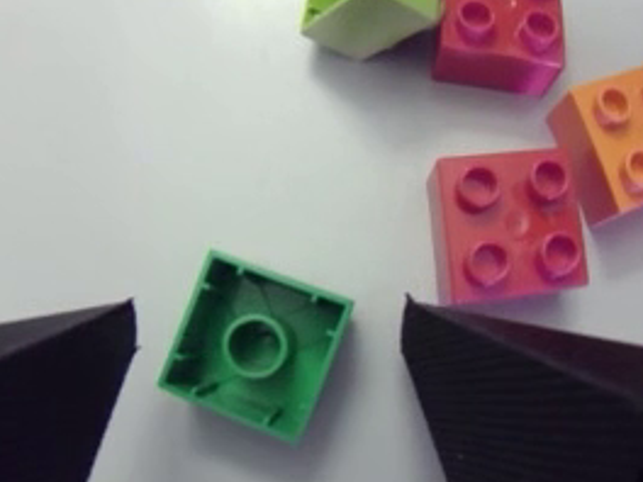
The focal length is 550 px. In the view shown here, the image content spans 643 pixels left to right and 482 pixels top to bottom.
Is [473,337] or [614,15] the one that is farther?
[614,15]

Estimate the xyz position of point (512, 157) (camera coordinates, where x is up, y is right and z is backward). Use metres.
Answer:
(0.017, 0.042, -0.115)

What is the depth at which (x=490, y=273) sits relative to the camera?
0.367ft

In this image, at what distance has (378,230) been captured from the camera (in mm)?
134

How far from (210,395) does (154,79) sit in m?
0.087

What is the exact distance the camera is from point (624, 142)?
11.5cm

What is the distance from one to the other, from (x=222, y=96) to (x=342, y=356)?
0.074m

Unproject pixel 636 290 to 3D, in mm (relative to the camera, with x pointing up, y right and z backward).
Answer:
(-15, 82, -128)

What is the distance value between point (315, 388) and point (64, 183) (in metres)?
0.089

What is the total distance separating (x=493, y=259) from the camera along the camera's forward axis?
0.113m

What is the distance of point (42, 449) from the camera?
6.6 centimetres

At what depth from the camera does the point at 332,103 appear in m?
0.139

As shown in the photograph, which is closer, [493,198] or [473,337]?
[473,337]

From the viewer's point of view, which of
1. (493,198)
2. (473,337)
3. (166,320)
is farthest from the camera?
(166,320)

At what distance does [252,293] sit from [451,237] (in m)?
0.044

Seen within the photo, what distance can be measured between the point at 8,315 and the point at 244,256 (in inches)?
2.76

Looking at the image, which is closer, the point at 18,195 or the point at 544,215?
the point at 544,215

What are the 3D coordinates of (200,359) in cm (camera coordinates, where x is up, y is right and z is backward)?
(-2.6, -2.6, -11.7)

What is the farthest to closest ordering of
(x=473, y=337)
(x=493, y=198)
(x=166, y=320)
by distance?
(x=166, y=320) → (x=493, y=198) → (x=473, y=337)

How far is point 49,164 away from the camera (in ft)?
0.465

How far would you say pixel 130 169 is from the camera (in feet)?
0.459

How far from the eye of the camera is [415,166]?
0.445 ft
